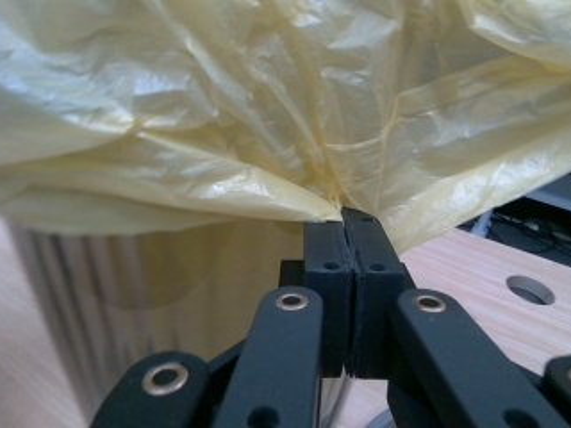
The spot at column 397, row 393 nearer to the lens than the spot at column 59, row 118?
yes
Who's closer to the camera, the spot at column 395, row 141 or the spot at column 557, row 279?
the spot at column 395, row 141
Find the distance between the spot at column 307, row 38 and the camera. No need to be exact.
0.11m
